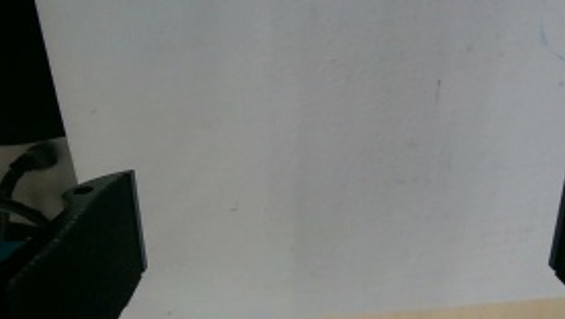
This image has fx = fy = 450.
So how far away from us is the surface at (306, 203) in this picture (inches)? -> 12.4 in
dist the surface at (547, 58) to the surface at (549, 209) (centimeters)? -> 11.7 cm
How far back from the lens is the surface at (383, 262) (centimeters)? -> 33.7 cm
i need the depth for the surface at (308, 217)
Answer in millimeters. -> 318 mm
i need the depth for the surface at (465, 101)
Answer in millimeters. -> 292 mm
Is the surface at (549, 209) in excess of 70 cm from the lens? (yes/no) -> no
